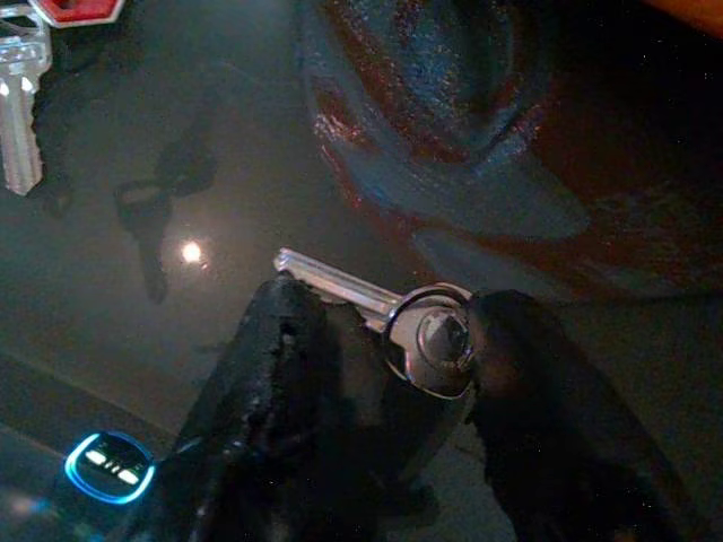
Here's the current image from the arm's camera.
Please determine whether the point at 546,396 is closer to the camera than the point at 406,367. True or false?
True.
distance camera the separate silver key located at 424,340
4.0 in.
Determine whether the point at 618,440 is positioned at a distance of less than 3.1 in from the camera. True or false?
True.
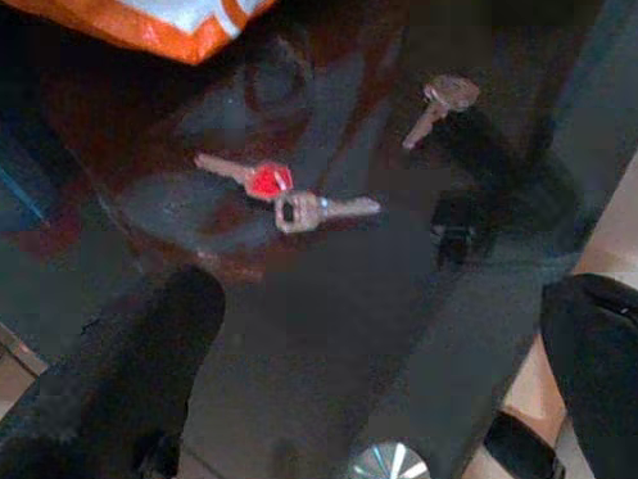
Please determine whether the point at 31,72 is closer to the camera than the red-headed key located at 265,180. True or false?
False.
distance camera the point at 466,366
8.1 in.
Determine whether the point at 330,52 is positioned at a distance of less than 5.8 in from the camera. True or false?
False.
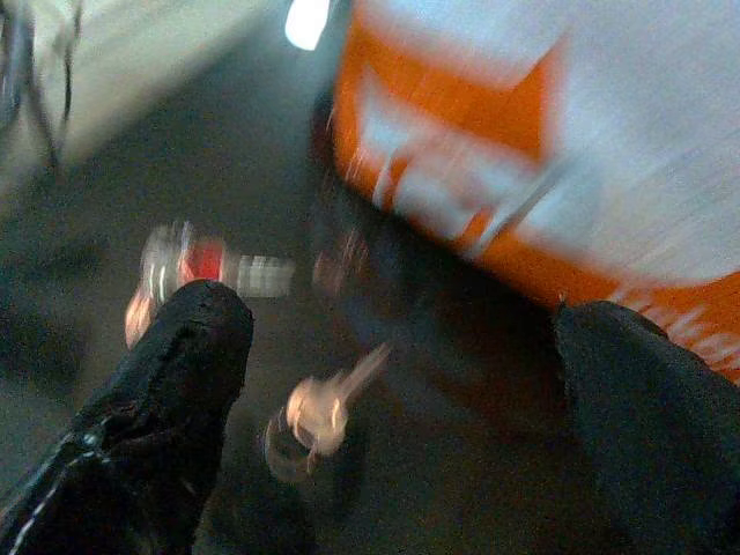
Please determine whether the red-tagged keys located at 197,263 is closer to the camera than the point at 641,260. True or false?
False.
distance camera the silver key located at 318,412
7.8 in.
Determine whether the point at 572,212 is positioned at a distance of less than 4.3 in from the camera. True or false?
False.
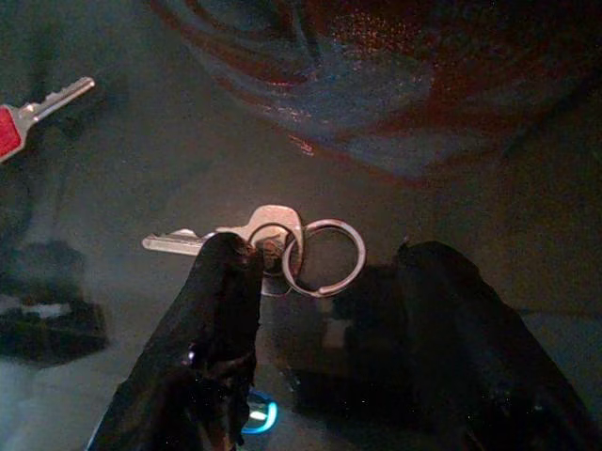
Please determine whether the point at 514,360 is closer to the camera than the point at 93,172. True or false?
True.
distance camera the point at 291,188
4.9 in.
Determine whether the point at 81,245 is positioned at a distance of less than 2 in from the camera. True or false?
False.
